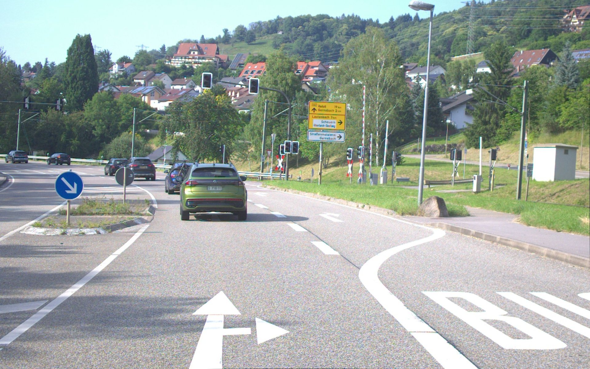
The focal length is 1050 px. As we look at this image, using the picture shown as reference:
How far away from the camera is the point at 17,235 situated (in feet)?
72.1

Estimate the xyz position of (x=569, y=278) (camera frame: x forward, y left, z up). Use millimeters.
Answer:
(14953, -3926, -1377)

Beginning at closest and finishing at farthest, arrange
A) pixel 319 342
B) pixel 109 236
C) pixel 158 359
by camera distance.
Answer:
pixel 158 359 < pixel 319 342 < pixel 109 236

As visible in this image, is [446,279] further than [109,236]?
No

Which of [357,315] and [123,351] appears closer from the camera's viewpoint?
[123,351]

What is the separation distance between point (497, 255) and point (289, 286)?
21.5 feet

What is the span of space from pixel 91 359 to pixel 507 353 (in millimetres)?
3452

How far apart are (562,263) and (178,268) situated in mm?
6344

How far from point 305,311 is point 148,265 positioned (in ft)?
17.5

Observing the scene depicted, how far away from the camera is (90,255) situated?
17.5 meters

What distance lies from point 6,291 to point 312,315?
408 cm

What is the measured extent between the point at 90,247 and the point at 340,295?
7.77 meters

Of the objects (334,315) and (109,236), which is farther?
(109,236)

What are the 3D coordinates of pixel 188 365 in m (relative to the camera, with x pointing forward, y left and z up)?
(8.28, 0.82, -1.44)

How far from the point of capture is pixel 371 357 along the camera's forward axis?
28.2 feet

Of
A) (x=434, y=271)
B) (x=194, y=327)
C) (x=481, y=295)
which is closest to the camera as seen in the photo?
(x=194, y=327)

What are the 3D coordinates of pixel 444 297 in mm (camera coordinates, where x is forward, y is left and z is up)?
(12515, -1797, -1382)

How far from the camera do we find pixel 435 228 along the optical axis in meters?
26.3

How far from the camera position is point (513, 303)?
12.3 meters

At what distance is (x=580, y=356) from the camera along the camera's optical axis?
8840 mm

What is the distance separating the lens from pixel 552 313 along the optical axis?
11.4m

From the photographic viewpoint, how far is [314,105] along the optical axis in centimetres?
5584

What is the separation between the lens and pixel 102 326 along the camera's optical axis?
10.1 meters
